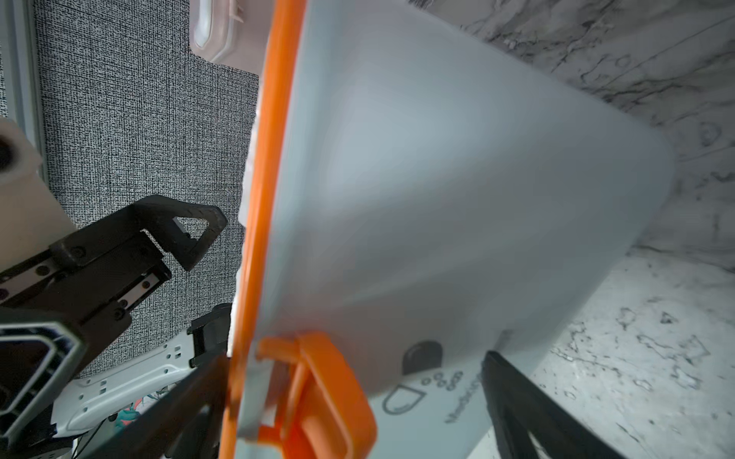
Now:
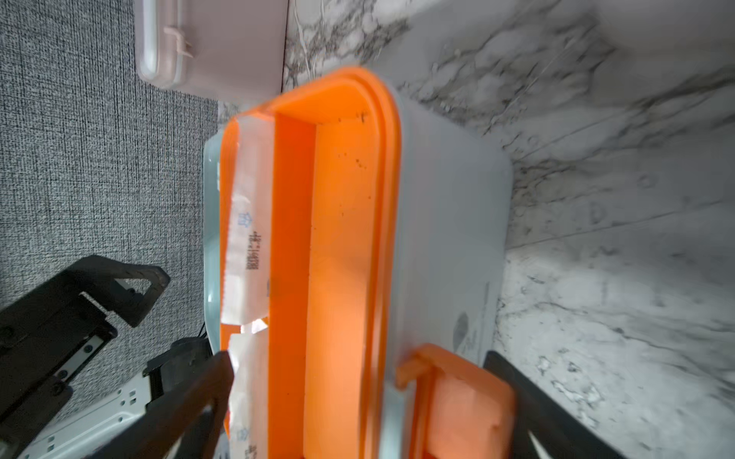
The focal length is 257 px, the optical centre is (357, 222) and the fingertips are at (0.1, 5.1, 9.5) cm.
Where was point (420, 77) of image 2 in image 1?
[480, 17]
